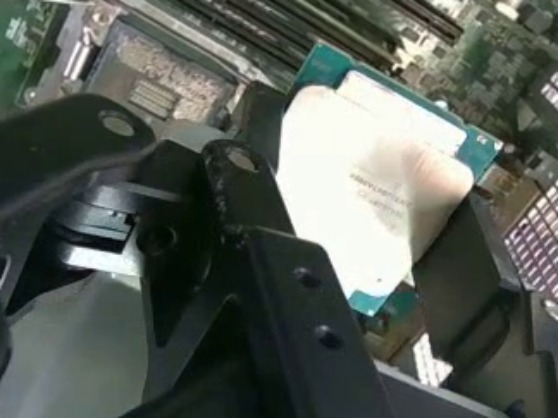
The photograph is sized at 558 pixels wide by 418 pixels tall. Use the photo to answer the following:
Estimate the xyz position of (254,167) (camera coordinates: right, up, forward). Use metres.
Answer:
(-0.004, 0.007, 0.114)

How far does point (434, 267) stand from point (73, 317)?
220 millimetres

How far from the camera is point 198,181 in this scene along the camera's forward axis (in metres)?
0.111

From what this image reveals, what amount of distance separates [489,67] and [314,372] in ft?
0.864

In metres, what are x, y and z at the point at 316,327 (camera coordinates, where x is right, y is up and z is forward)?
(0.004, -0.014, 0.079)

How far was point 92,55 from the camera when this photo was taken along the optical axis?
30.5 centimetres

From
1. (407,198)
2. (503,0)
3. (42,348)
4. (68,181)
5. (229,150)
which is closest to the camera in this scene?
(68,181)

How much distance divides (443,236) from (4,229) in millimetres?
94

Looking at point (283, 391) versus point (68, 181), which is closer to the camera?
point (283, 391)

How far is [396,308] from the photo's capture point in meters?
0.360

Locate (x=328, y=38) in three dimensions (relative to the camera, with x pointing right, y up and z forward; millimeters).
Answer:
(22, 75, 299)

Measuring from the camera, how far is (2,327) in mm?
67

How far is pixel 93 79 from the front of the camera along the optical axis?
31.1cm

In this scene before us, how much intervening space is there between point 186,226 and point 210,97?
211 millimetres

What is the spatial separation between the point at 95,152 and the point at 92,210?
1.1cm

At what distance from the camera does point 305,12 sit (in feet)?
0.967

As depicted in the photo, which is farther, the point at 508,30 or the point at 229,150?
the point at 508,30

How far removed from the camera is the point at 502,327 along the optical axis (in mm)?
118

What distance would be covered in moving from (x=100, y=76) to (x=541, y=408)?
0.264 metres

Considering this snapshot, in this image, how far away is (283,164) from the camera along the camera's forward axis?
14.0 centimetres

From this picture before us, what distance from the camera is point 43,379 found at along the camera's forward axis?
283 mm

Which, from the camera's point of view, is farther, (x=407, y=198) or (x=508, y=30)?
(x=508, y=30)

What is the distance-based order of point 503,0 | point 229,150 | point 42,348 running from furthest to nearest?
point 42,348, point 503,0, point 229,150
